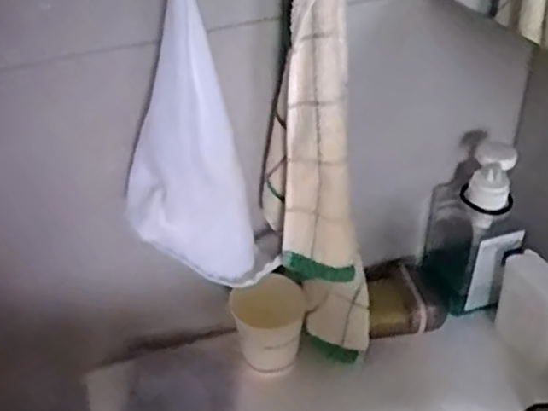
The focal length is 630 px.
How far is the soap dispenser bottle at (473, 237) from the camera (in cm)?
64.5
